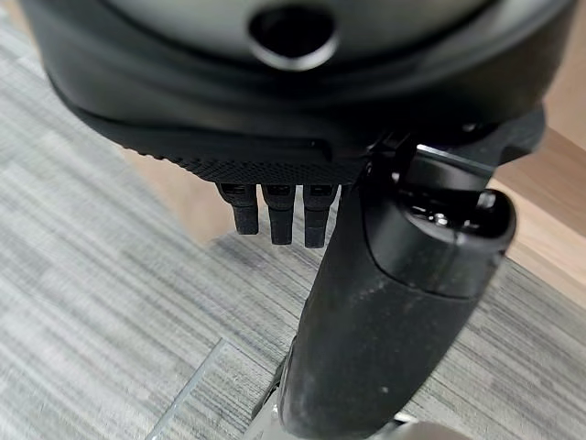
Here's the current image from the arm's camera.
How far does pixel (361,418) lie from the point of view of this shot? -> 0.090 metres from the camera.
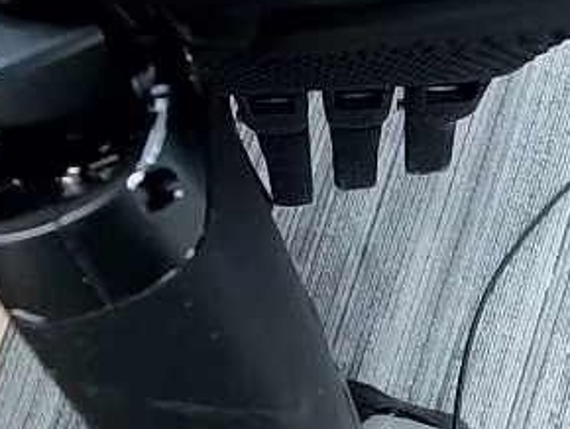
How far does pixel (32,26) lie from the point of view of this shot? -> 0.061 metres from the camera.
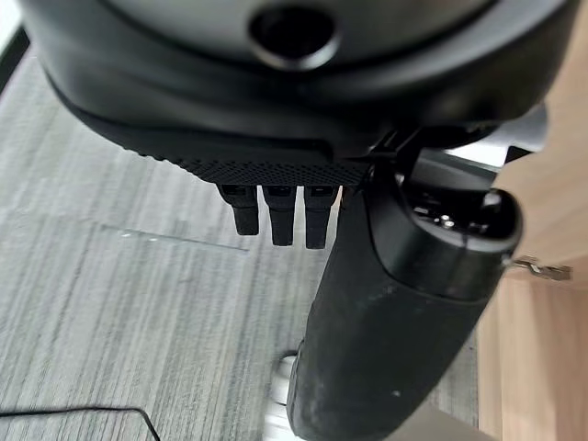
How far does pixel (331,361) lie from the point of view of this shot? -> 0.081 metres from the camera.
